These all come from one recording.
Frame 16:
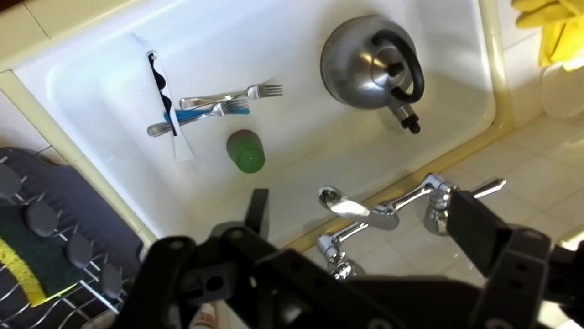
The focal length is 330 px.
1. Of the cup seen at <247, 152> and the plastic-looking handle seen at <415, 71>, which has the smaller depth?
plastic-looking handle
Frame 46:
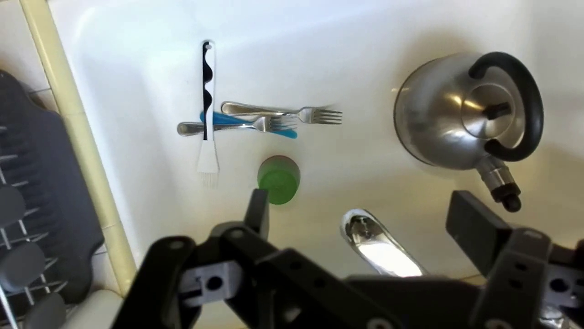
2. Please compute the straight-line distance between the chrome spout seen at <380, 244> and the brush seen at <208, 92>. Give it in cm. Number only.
43.2
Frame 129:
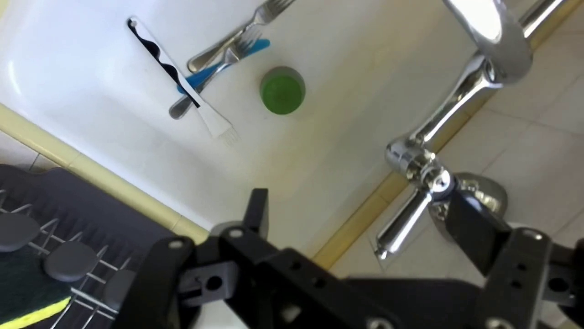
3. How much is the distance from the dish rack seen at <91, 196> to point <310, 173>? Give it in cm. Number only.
34.9
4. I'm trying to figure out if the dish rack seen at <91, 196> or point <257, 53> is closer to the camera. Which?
dish rack seen at <91, 196>
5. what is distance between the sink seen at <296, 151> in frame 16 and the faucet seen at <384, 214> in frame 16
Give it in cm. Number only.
34.3
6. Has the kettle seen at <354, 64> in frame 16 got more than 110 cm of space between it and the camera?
No
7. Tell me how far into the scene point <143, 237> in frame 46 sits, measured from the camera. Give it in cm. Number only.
48.5
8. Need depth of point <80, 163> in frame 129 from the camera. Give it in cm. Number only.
43.5
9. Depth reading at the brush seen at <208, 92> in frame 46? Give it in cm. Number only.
57.6
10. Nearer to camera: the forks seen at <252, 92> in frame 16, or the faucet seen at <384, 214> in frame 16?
faucet
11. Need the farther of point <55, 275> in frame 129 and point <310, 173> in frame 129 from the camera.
point <310, 173> in frame 129
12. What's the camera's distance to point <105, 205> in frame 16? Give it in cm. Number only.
52.2
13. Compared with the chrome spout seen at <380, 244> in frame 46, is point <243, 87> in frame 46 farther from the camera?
Yes
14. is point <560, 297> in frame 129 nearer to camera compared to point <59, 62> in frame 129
Yes
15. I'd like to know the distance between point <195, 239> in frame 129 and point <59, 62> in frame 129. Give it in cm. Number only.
31.9
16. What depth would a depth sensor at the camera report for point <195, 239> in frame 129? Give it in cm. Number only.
46.9
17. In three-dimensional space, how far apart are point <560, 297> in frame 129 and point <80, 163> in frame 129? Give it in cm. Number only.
49.0
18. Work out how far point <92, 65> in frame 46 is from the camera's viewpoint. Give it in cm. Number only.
45.5
